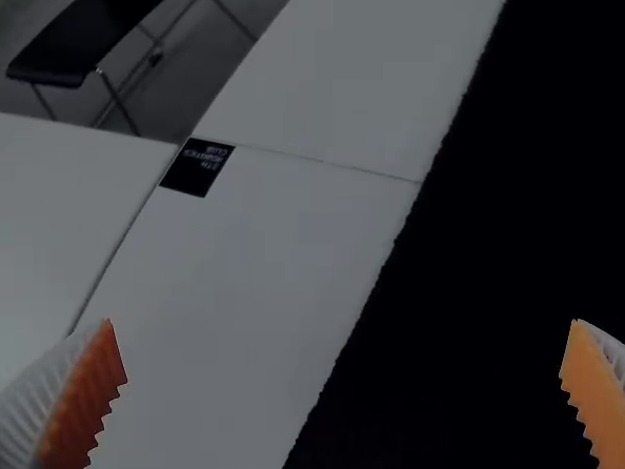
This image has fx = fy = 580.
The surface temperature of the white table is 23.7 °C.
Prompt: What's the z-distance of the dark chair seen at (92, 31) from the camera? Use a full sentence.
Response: The distance from the camera to the dark chair seen at (92, 31) is 1232 mm.

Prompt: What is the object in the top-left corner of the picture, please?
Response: It is a dark chair with thin metal legs.

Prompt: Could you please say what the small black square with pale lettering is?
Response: It is a label stuck on the table.

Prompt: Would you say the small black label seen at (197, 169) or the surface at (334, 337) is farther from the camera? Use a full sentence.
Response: Out of the small black label seen at (197, 169) and the surface at (334, 337), the one further from the camera is the small black label seen at (197, 169).

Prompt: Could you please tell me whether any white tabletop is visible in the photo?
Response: Yes, there is.

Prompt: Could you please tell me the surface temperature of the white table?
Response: 23.7 °C

